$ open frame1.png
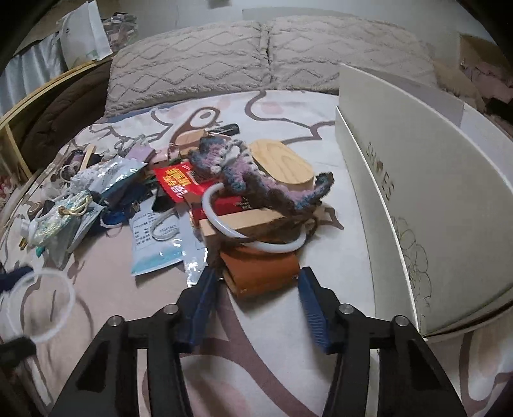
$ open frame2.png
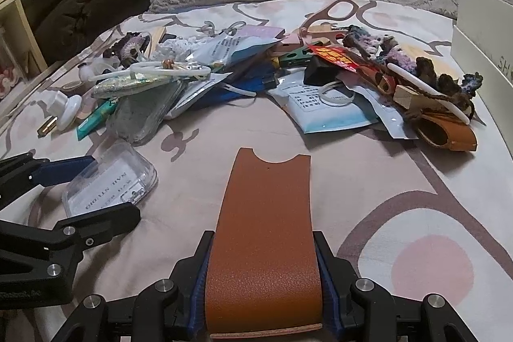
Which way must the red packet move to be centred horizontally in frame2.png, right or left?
Left
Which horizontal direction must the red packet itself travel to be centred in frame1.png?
Right
